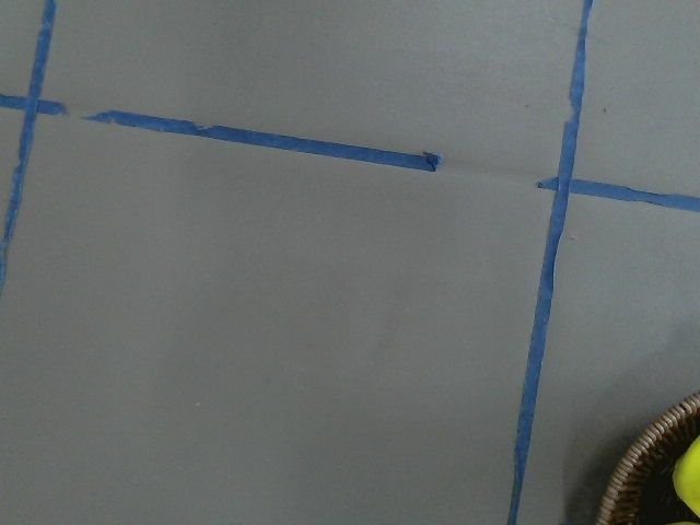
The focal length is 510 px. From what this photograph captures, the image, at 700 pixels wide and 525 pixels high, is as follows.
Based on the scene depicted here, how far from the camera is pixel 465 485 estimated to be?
1.173 ft

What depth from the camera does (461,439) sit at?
0.359 meters

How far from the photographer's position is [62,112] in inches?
14.84

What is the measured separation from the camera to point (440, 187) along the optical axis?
365 mm

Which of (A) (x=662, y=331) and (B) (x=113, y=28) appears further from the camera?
(B) (x=113, y=28)

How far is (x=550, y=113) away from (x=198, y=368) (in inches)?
12.36

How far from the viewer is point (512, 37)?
0.366 metres

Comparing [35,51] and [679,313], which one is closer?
[679,313]

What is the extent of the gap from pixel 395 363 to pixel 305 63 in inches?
8.98

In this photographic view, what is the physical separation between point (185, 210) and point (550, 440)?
0.309 m

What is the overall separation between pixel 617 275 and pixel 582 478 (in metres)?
0.145

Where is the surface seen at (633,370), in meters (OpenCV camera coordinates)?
(0.198, 0.077, 0.355)

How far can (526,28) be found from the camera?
1.200 feet

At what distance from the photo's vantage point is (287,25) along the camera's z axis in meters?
0.373

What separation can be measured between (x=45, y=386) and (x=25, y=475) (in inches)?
2.63

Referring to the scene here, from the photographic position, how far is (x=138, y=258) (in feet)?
1.219

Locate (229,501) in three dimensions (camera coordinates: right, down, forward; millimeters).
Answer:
(-88, 173, 364)

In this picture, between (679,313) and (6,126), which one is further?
(6,126)

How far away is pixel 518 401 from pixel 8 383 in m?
0.373

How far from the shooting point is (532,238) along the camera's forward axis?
0.361 m

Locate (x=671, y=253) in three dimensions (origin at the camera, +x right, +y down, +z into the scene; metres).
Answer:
(0.226, -0.005, 0.357)
